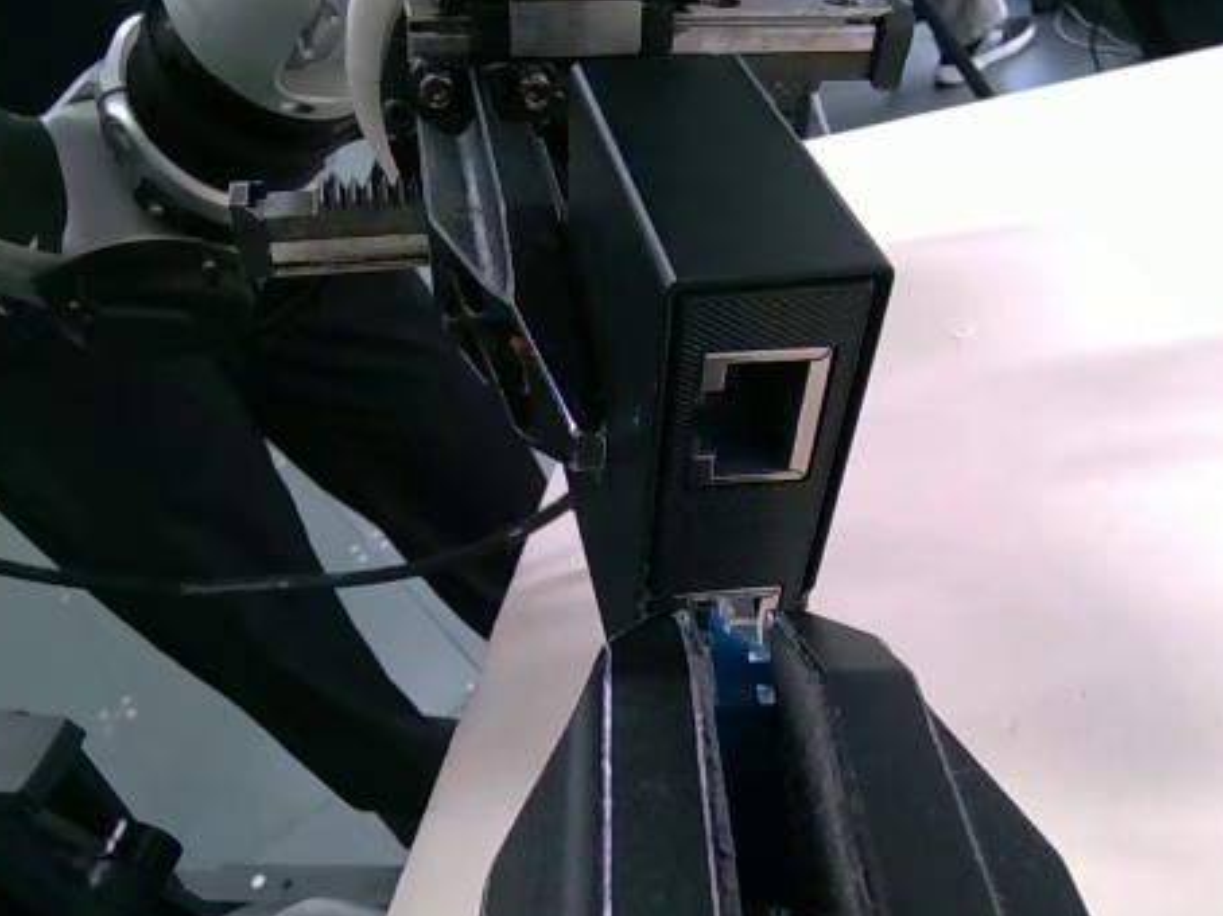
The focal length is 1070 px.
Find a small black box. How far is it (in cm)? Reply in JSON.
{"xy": [736, 286], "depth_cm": 8.9}
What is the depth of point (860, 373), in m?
0.097
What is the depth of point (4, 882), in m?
0.509
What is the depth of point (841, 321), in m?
0.093
